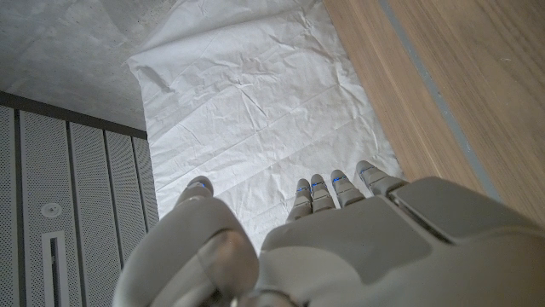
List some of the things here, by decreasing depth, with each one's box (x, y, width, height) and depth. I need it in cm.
gray perforated metal panel: [133, 137, 25, 94], 158.7 cm
gray perforated metal panel: [106, 131, 40, 130], 132.8 cm
gray perforated metal panel: [70, 123, 51, 183], 110.1 cm
white crumpled sheet: [128, 0, 275, 250], 65.4 cm

